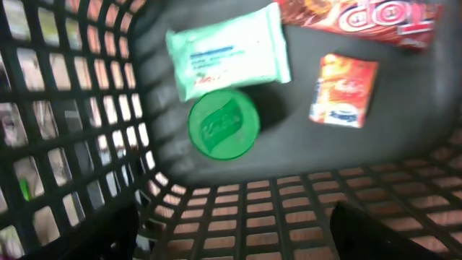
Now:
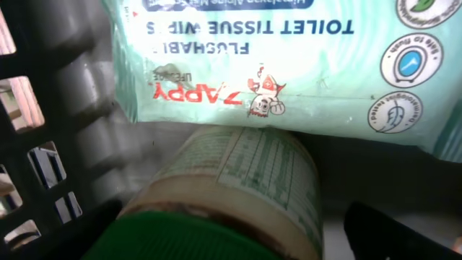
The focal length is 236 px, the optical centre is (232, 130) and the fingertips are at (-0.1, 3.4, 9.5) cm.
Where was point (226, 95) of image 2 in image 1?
[216, 78]
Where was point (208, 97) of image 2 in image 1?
[211, 80]
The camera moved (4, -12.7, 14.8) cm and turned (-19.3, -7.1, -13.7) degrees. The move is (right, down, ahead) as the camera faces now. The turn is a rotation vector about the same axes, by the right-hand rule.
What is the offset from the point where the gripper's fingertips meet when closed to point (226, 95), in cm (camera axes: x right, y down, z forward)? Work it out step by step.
Match in image 1: (216, 78)
Lens distortion: small
Without the rotation = (216, 78) rotated by (19.3, 7.1, 13.7) degrees = (270, -15)
Parallax in y = -15 - 95 = -110 px
Pixels from centre = -15 - 130 = -145 px
Depth = (focal length * move down - pixels from centre * move ahead) / parallax = (236 * (-12.7) - (-145) * 14.8) / (-110) = (-2997.2 - (-2146)) / (-110) = -851.2 / (-110) = 7.7 cm
Right of the camera = (x - centre x) * depth / focal length = (226 - 232) * 7.7 / 236 = -0.2 cm
Down from the camera = (y - centre y) * depth / focal length = (95 - 130) * 7.7 / 236 = -1.1 cm
Offset = (right, down, depth) - fingertips = (-0.2, -1.1, 7.7) - (-0.1, 3.4, 9.5) = (-0.1, -4.5, -1.8) cm
Would closing now pinch that exact spot? no
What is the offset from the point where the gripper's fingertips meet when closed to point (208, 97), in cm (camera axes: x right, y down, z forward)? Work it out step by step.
Match in image 1: (211, 80)
Lens distortion: small
Without the rotation = (211, 80) rotated by (19.3, 7.1, 13.7) degrees = (264, -13)
Parallax in y = -13 - 97 = -110 px
Pixels from centre = -13 - 130 = -143 px
Depth = (focal length * move down - pixels from centre * move ahead) / parallax = (236 * (-12.7) - (-143) * 14.8) / (-110) = (-2997.2 - (-2116.4)) / (-110) = -880.8 / (-110) = 8.0 cm
Right of the camera = (x - centre x) * depth / focal length = (208 - 232) * 8.0 / 236 = -0.8 cm
Down from the camera = (y - centre y) * depth / focal length = (97 - 130) * 8.0 / 236 = -1.1 cm
Offset = (right, down, depth) - fingertips = (-0.8, -1.1, 8.0) - (-0.1, 3.4, 9.5) = (-0.7, -4.5, -1.5) cm
Would closing now pinch that exact spot? no
